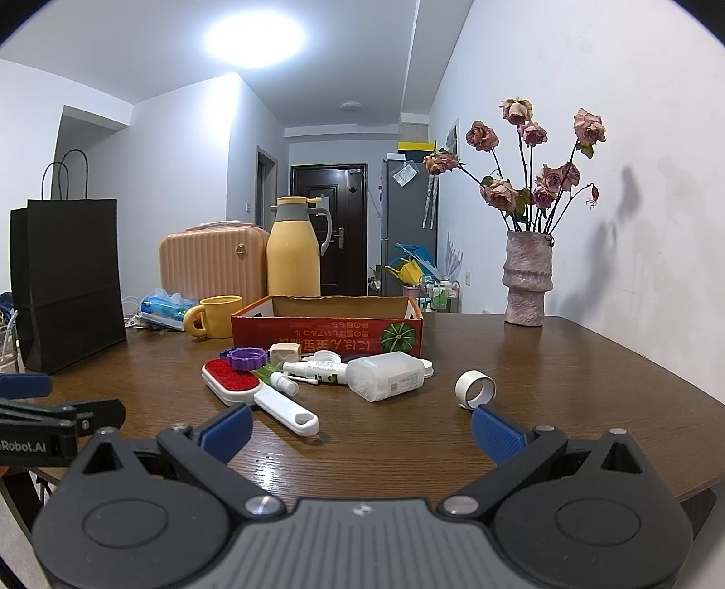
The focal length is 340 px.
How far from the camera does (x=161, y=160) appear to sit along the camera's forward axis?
105.06 inches

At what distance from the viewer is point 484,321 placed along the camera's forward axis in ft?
2.767

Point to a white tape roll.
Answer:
[475, 388]

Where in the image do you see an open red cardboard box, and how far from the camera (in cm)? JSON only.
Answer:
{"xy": [326, 334], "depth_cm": 55.3}

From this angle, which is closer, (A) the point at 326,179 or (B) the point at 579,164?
(B) the point at 579,164

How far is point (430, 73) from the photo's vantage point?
2.417 metres

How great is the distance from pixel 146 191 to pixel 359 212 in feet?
10.040

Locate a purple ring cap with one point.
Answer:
(247,357)

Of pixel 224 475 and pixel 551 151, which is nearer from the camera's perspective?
pixel 224 475

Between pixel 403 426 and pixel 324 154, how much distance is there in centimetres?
514.1

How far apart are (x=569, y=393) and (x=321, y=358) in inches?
14.91

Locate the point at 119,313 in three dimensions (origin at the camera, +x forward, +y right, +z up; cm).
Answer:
(62.5, -55.9, 3.2)

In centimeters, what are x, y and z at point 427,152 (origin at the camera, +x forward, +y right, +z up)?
(314.3, 66.0, 181.8)

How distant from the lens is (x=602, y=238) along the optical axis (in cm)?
69.9

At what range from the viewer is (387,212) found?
3235 mm

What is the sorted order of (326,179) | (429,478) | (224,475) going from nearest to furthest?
(224,475) → (429,478) → (326,179)

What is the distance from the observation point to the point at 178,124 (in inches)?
101.50

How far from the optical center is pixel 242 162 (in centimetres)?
304.2

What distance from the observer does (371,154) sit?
4.618 metres

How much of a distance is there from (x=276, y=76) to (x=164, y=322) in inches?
129.74
